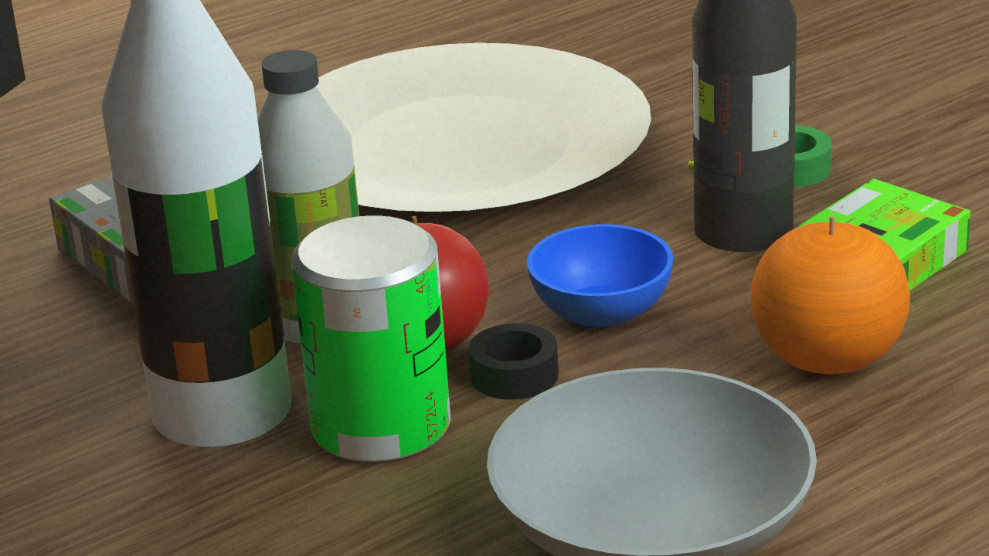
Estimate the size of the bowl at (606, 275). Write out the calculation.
Real size ≈ 7.9 cm
Edges: (529, 275), (670, 275)
Size in the image = 670 − 529 = 141 px
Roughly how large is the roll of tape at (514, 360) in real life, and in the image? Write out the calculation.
Real size ≈ 4.7 cm
Edges: (470, 364), (557, 358)
Size in the image = √((557 − 470)² + (364 − 358)²) = 87 px
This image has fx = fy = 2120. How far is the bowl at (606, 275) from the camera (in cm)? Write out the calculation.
Distance = focal length × real size / size in the image = 2120 × 7.9 / 141 = 118.8 cm
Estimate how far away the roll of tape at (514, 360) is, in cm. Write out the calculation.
Distance = focal length × real size / size in the image = 2120 × 4.7 / 87 = 114.5 cm
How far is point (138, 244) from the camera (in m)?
1.069
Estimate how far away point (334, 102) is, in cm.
145.5
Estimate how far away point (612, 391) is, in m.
1.085
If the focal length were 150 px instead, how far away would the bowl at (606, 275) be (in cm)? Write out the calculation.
Distance = focal length × real size / size in the image = 150 × 7.9 / 141 = 8.4 cm
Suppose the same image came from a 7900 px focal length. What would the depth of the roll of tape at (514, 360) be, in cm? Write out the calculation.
Distance = focal length × real size / size in the image = 7900 × 4.7 / 87 = 426.8 cm
